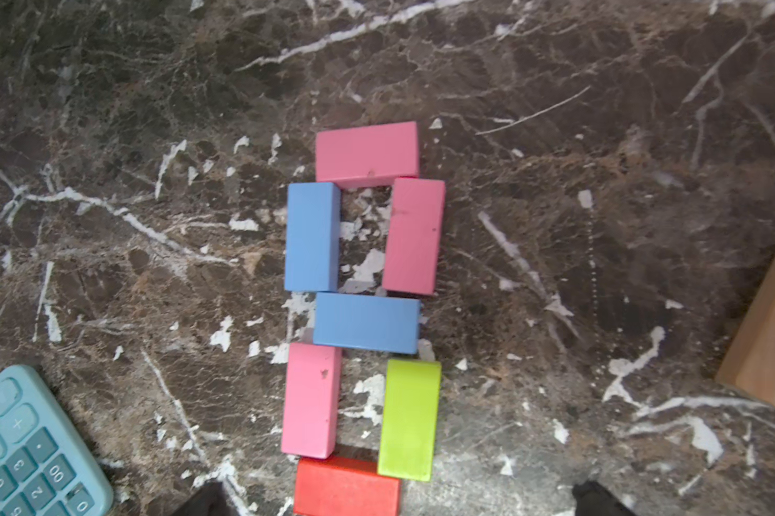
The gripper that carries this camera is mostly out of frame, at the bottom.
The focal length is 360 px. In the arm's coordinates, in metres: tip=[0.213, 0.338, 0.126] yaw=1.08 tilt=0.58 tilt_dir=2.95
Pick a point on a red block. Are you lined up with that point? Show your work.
Red block: at (341, 490)
Going straight down, the gripper lands at: (436, 418)
Gap right in the image ≈ -0.054 m
Gap up in the image ≈ -0.040 m
Image right, in the arm's axes = (cos(yaw), sin(yaw)) = (cos(1.08), sin(1.08)) = (0.471, 0.882)
Image up, in the arm's axes = (-sin(yaw), cos(yaw)) = (-0.882, 0.471)
Move = gap right · image right + gap up · image up = -0.054 · (0.471, 0.882) + (-0.040) · (-0.882, 0.471) = (0.010, -0.066) m
New position = tip + move = (0.213, 0.338) + (0.010, -0.066) = (0.223, 0.272) m
Length of the move = √(0.010² + (-0.066)²) = 0.067 m
Lined up (within 0.02 m)? 0.067 ≥ 0.02, so no
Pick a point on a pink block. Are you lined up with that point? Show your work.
Pink block: at (362, 157)
Going straight down, the gripper lands at: (436, 418)
Gap right in the image ≈ -0.041 m
Gap up in the image ≈ 0.138 m
Image right, in the arm's axes = (cos(yaw), sin(yaw)) = (cos(1.08), sin(1.08)) = (0.471, 0.882)
Image up, in the arm's axes = (-sin(yaw), cos(yaw)) = (-0.882, 0.471)
Move = gap right · image right + gap up · image up = -0.041 · (0.471, 0.882) + 0.138 · (-0.882, 0.471) = (-0.141, 0.029) m
New position = tip + move = (0.213, 0.338) + (-0.141, 0.029) = (0.072, 0.367) m
Length of the move = √((-0.141)² + 0.029²) = 0.144 m
Lined up (within 0.02 m)? 0.144 ≥ 0.02, so no
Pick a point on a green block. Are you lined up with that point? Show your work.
Green block: at (408, 415)
Going straight down, the gripper lands at: (436, 418)
Gap right in the image ≈ -0.015 m
Gap up in the image ≈ 0.001 m
Image right, in the arm's axes = (cos(yaw), sin(yaw)) = (cos(1.08), sin(1.08)) = (0.471, 0.882)
Image up, in the arm's axes = (-sin(yaw), cos(yaw)) = (-0.882, 0.471)
Move = gap right · image right + gap up · image up = -0.015 · (0.471, 0.882) + 0.001 · (-0.882, 0.471) = (-0.008, -0.013) m
New position = tip + move = (0.213, 0.338) + (-0.008, -0.013) = (0.205, 0.325) m
Length of the move = √((-0.008)² + (-0.013)²) = 0.015 m
Lined up (within 0.02 m)? 0.015 < 0.02, so yes
